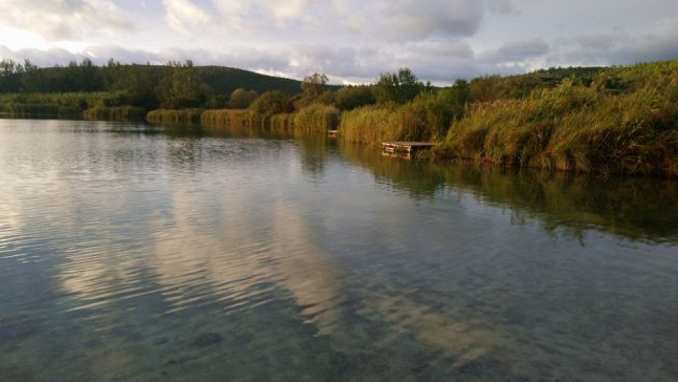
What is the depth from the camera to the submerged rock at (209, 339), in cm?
427.7
